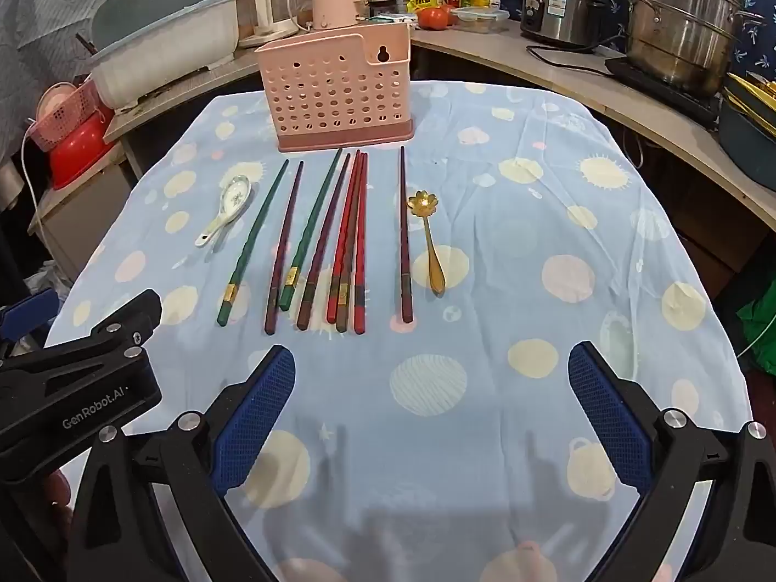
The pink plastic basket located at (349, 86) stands 0.14 metres high.
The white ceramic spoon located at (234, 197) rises 0.02 metres from the table.
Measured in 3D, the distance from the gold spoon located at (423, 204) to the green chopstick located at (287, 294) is 0.15 metres.
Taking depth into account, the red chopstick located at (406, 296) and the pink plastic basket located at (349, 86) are 0.26 metres apart.
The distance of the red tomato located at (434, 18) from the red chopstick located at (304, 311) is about 0.94 metres.
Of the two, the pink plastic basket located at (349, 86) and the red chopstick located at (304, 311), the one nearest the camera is the red chopstick.
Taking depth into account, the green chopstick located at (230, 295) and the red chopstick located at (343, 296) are 0.10 metres apart.
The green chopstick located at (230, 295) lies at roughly 0.25 metres from the camera.
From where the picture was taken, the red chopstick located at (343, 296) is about 0.25 metres away.
